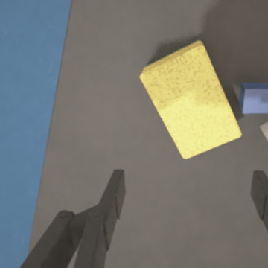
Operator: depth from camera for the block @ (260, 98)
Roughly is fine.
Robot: Roughly 26 cm.
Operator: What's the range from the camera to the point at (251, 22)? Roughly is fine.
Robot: Somewhere near 26 cm.
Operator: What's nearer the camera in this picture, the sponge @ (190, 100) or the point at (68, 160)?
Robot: The sponge @ (190, 100).
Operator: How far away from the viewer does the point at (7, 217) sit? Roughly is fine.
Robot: The point at (7, 217) sits about 126 cm away.
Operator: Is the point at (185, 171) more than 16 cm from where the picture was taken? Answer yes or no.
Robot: Yes.
